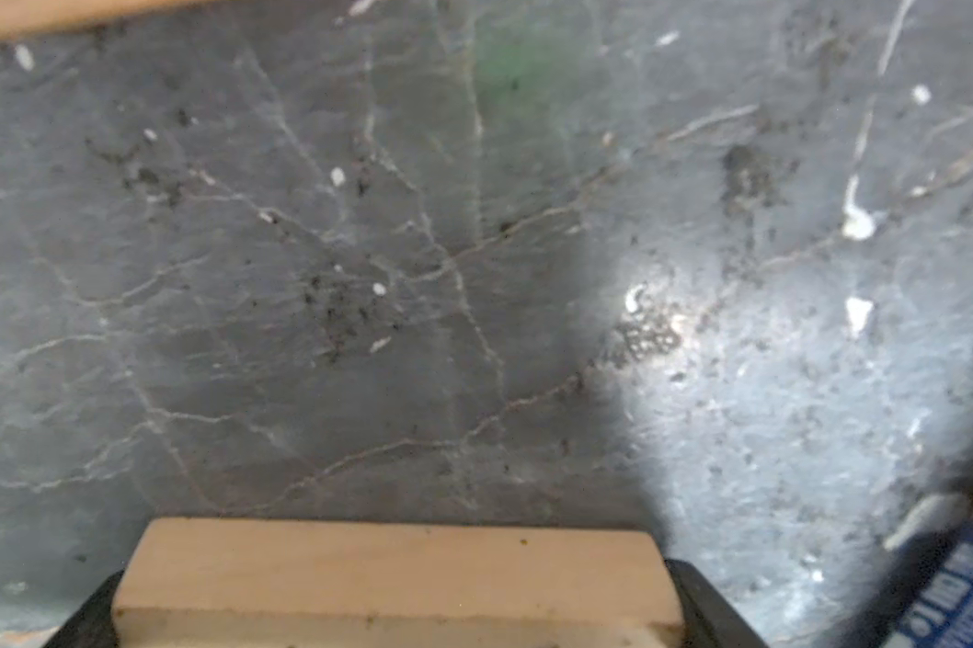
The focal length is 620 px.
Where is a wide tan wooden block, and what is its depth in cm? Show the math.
Pixel: (295, 630)
Opposite edges: (115, 624), (682, 641)
Apparent size = sqrt((682 - 115)^2 + (641 - 624)^2) = 567 px
Actual size: about 7.4 cm
Distance from the camera = focal length * actual size / apparent size = 620 * 7.4 / 567 = 8.1 cm
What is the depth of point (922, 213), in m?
0.077
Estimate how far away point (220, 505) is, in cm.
9.2
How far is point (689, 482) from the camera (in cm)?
9.2
